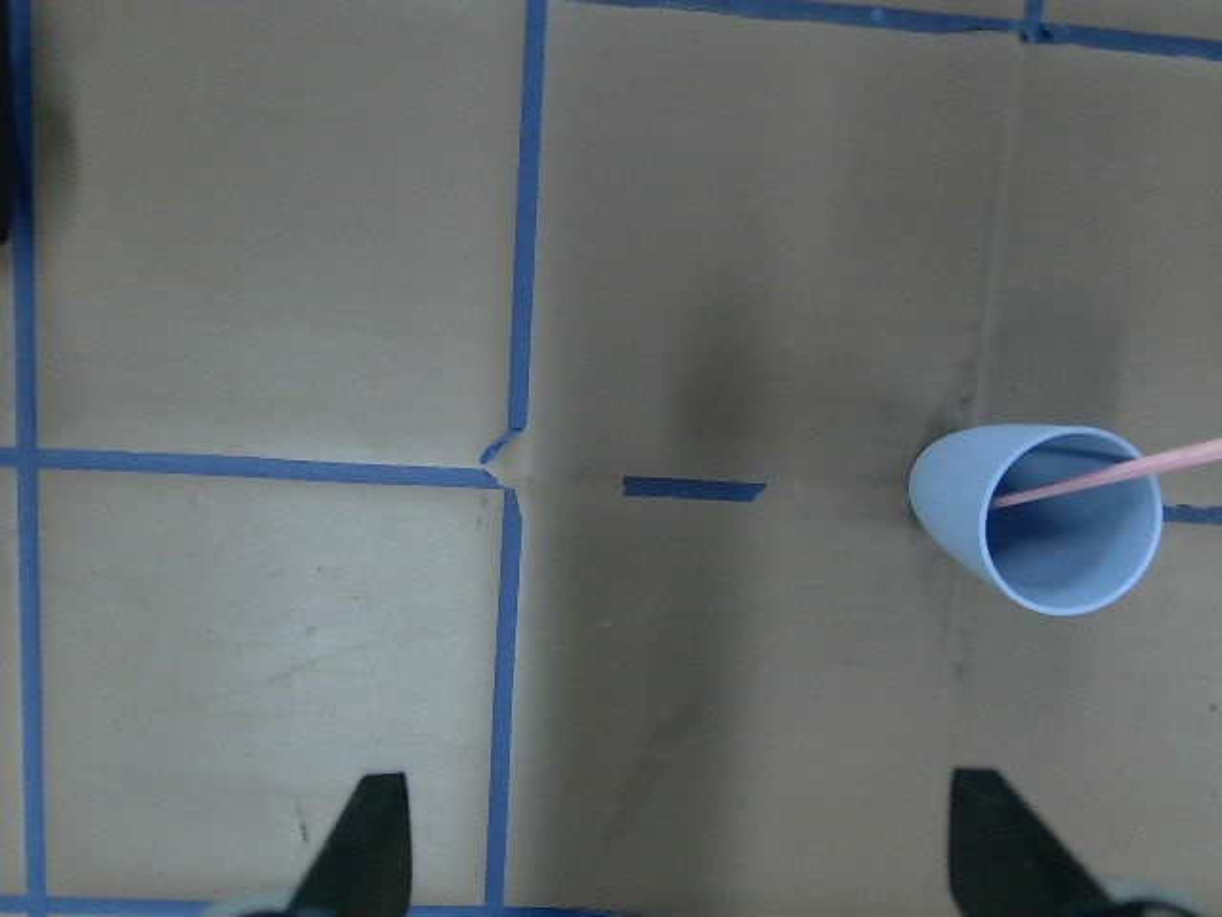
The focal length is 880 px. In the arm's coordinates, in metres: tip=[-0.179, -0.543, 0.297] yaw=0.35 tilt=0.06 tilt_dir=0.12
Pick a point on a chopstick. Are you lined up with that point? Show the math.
Chopstick: pixel (1129, 467)
Spot straight below the gripper: (606, 504)
Gap right in the image ~ 0.203 m
Gap up in the image ~ 0.030 m
Image right, in the arm's axes = (cos(yaw), sin(yaw)) = (cos(0.35), sin(0.35)) = (0.939, 0.343)
Image up, in the arm's axes = (-sin(yaw), cos(yaw)) = (-0.343, 0.939)
Move = gap right * image right + gap up * image up = 0.203 * (0.939, 0.343) + 0.030 * (-0.343, 0.939) = (0.180, 0.098) m
Goal = tip + move = (-0.179, -0.543) + (0.180, 0.098) = (0.001, -0.445) m
Length of the move = sqrt(0.180**2 + 0.098**2) = 0.205 m
Lined up (within 0.02 m)? 0.205 >= 0.02, so no
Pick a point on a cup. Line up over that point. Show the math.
Cup: pixel (1037, 518)
Spot straight below the gripper: (606, 504)
Gap right in the image ~ 0.214 m
Gap up in the image ~ -0.006 m
Image right, in the arm's axes = (cos(yaw), sin(yaw)) = (cos(0.35), sin(0.35)) = (0.939, 0.343)
Image up, in the arm's axes = (-sin(yaw), cos(yaw)) = (-0.343, 0.939)
Move = gap right * image right + gap up * image up = 0.214 * (0.939, 0.343) + (-0.006) * (-0.343, 0.939) = (0.203, 0.068) m
Goal = tip + move = (-0.179, -0.543) + (0.203, 0.068) = (0.024, -0.475) m
Length of the move = sqrt(0.203**2 + 0.068**2) = 0.214 m
Lined up already (within 0.02 m)? 0.214 >= 0.02, so no
